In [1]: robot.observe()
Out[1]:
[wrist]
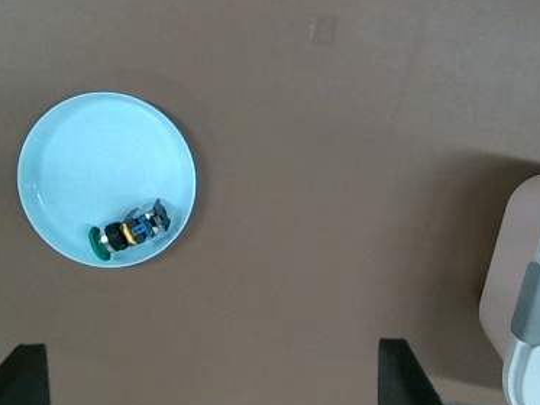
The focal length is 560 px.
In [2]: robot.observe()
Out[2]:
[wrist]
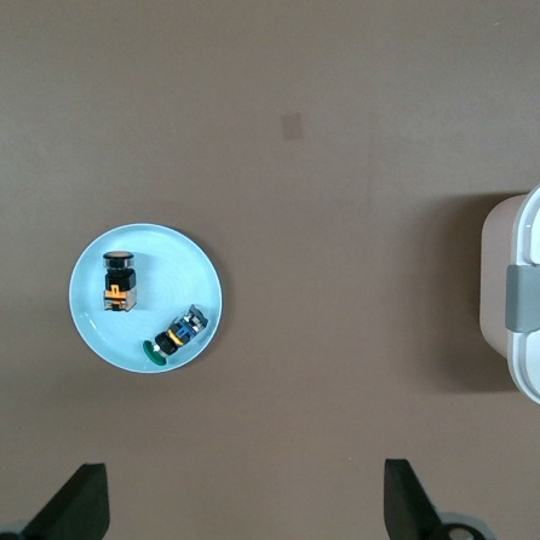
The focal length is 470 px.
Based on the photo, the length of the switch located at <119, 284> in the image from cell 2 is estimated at 69 mm.
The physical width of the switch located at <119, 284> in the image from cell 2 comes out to 36 mm.
